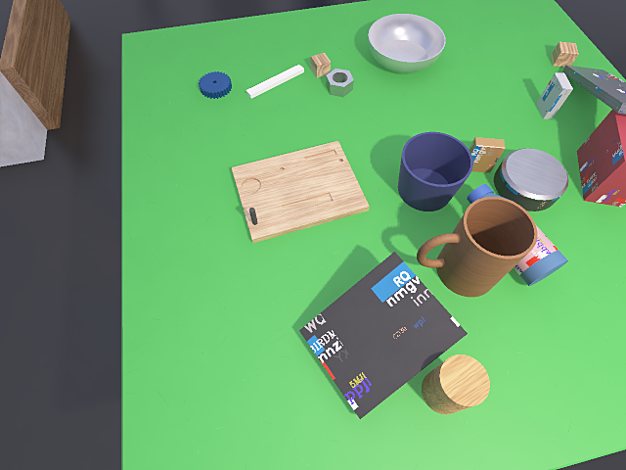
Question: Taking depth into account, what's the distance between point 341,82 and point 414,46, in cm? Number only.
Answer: 15

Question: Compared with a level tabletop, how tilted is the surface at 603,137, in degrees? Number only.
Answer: 90

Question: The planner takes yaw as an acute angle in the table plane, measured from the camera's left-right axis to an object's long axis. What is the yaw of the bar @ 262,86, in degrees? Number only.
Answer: 37

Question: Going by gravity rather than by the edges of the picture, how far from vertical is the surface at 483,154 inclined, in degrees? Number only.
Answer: 0

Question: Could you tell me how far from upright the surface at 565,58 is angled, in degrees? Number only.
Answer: 1

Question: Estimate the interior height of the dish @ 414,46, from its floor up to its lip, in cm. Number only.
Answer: 3

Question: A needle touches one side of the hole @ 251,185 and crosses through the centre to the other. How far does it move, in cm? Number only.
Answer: 3

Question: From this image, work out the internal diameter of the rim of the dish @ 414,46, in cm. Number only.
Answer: 12

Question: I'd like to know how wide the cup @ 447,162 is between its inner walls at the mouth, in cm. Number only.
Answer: 8

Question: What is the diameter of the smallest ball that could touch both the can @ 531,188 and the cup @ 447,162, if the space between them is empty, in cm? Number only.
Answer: 5

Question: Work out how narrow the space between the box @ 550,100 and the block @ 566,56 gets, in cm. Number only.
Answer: 9

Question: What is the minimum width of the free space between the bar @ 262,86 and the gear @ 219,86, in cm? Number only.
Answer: 3

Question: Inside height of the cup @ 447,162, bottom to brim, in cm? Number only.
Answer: 6

